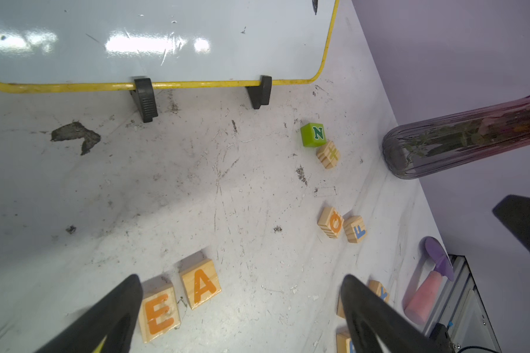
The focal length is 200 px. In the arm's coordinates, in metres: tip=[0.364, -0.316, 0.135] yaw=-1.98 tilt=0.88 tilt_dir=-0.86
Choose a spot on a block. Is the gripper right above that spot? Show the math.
Block: at (200, 280)
Where the gripper would land: (189, 262)
Error right in the image ≈ 0.008 m
Error up in the image ≈ -0.014 m
Image right, in the arm's axes = (cos(yaw), sin(yaw)) = (cos(-1.98), sin(-1.98)) = (-0.398, -0.917)
Image up, in the arm's axes = (-sin(yaw), cos(yaw)) = (0.917, -0.398)
Move = error right * image right + error up * image up = 0.008 * (-0.398, -0.917) + (-0.014) * (0.917, -0.398) = (-0.016, -0.002) m
Goal = tip + move = (0.364, -0.316) + (-0.016, -0.002) = (0.348, -0.318) m
Distance to move = sqrt((-0.016)^2 + (-0.002)^2) = 0.016 m
Lined up (within 0.02 m)? 0.016 < 0.02, so yes
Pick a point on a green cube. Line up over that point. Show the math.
Green cube: at (314, 138)
Where the gripper would land: (189, 262)
Error right in the image ≈ 0.161 m
Error up in the image ≈ 0.148 m
Image right, in the arm's axes = (cos(yaw), sin(yaw)) = (cos(-1.98), sin(-1.98)) = (-0.398, -0.917)
Image up, in the arm's axes = (-sin(yaw), cos(yaw)) = (0.917, -0.398)
Move = error right * image right + error up * image up = 0.161 * (-0.398, -0.917) + 0.148 * (0.917, -0.398) = (0.072, -0.207) m
Goal = tip + move = (0.364, -0.316) + (0.072, -0.207) = (0.436, -0.523) m
Distance to move = sqrt(0.072^2 + (-0.207)^2) = 0.219 m
Already lined up (within 0.02 m)? 0.219 >= 0.02, so no
